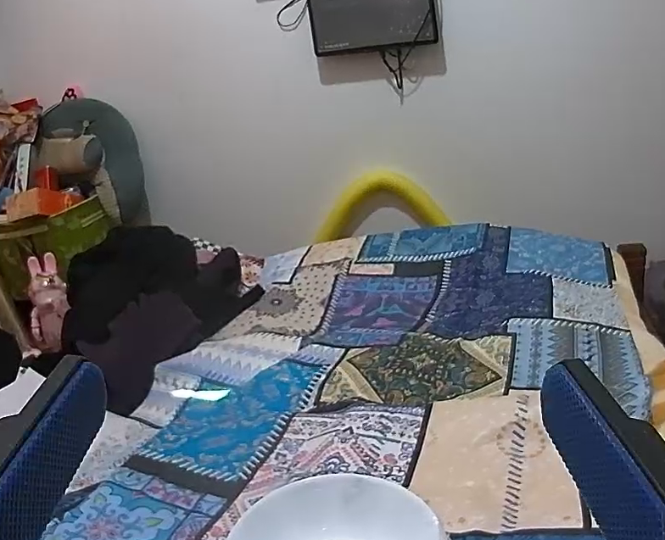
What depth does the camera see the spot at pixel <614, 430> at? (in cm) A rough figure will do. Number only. 9
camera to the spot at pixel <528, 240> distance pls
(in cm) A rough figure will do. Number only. 95
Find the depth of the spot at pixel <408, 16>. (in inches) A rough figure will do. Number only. 57
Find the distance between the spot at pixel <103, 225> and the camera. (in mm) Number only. 1747
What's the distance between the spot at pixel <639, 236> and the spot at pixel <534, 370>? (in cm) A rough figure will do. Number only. 129
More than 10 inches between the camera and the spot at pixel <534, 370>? yes
